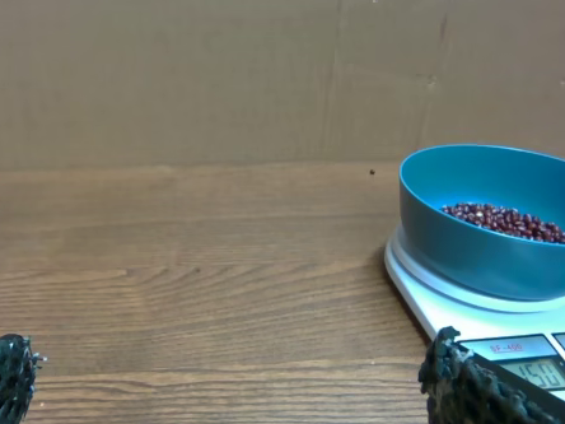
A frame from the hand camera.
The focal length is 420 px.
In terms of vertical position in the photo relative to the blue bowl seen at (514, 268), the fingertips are further down.
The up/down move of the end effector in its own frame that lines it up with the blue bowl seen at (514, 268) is 8.1cm down.
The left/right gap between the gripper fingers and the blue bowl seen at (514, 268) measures 18.6cm to the right.
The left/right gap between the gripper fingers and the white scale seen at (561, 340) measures 23.3cm to the right.
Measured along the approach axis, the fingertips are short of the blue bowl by 15.8cm.
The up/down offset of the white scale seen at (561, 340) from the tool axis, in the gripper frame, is 13.8cm down.
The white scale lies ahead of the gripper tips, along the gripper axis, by 15.1cm.
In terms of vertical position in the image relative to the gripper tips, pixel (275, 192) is further up.
